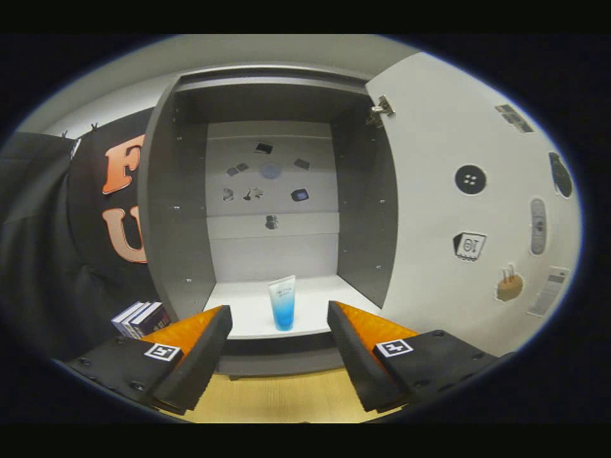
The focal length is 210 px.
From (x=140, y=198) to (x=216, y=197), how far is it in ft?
1.131

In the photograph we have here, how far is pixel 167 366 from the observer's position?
2.04 inches

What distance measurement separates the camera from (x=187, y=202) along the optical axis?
376mm

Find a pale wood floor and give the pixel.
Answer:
[280,397]

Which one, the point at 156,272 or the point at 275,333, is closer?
the point at 156,272

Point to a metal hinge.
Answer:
(380, 108)

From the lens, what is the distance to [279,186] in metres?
0.586

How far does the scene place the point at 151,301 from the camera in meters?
0.463

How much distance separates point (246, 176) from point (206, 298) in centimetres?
39.2

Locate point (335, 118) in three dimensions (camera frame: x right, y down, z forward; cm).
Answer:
(10.0, -37.4, 53.5)

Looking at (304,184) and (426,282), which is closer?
(426,282)

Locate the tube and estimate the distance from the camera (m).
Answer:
[282, 303], 0.303 m

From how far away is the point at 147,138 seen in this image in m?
0.197

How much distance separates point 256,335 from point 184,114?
513 mm

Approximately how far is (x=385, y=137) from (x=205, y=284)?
546 mm

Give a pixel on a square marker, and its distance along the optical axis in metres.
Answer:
(162, 351), 0.060 metres

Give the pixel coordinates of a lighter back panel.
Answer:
(272, 191)

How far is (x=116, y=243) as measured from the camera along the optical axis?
0.565 m

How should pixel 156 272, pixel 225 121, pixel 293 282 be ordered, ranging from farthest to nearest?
pixel 225 121, pixel 293 282, pixel 156 272

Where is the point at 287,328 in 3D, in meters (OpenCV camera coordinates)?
(-0.027, 0.205, 0.335)

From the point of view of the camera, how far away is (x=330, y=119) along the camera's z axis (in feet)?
1.780

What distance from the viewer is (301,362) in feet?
1.518
